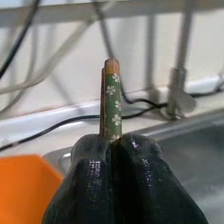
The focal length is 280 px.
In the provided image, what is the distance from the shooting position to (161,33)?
1.738 ft

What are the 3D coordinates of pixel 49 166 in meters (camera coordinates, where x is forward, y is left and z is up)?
(0.306, 0.070, -0.061)

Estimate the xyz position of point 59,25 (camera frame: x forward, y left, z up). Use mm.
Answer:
(429, 81, 131)

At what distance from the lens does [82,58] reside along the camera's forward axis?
474mm

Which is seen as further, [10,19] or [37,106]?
[37,106]

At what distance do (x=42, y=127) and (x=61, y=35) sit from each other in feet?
0.509

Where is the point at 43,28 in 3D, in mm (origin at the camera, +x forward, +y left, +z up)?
(418, 103, 125)

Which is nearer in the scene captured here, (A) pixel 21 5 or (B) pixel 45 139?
(A) pixel 21 5

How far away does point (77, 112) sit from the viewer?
0.502 m

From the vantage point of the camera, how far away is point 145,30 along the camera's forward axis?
511 millimetres

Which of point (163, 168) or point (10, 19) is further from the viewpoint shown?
point (10, 19)

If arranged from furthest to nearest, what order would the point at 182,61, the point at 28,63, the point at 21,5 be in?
the point at 182,61 → the point at 28,63 → the point at 21,5

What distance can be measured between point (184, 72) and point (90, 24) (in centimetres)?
18.3

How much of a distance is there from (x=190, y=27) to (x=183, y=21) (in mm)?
15

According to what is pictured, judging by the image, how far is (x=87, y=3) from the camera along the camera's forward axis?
43.4 centimetres

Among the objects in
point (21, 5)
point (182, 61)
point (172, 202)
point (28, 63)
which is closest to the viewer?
point (172, 202)

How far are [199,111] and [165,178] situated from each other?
0.522 metres

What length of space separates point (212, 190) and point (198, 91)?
0.210m

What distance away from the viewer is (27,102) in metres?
0.460

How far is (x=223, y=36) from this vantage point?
0.606m

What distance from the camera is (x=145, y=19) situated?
1.647 ft

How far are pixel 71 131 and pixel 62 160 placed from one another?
0.272ft

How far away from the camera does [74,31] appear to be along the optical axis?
446mm
